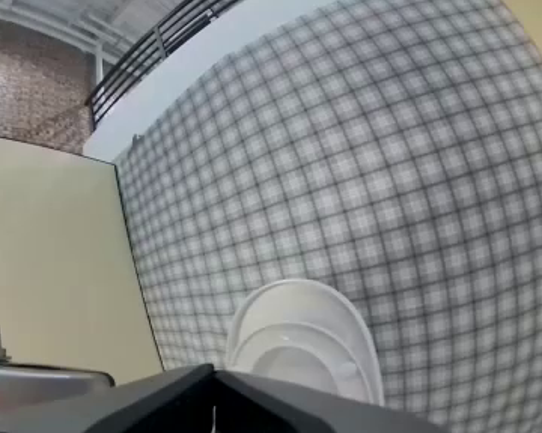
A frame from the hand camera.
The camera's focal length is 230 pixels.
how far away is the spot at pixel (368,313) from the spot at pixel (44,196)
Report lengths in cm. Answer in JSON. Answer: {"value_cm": 130.2}
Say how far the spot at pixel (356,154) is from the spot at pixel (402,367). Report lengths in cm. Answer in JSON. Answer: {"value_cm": 63.3}
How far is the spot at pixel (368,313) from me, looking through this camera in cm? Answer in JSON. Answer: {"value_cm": 61.5}
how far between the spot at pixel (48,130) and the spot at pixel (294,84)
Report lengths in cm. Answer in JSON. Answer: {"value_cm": 283.1}
